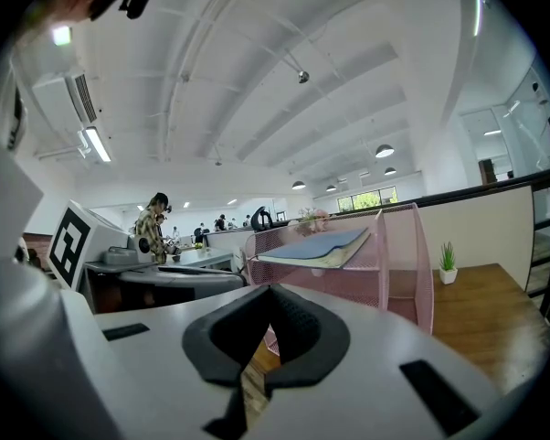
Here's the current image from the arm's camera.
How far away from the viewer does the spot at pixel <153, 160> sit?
Depth: 125.0 in.
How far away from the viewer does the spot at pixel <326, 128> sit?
Depth: 138.1 in.
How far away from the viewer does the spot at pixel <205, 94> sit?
Depth: 73.8 in.
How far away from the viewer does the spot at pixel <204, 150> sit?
Depth: 146.3 in.
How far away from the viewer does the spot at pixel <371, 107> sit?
Depth: 97.8 in.
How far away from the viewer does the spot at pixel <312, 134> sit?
Depth: 150.4 in.
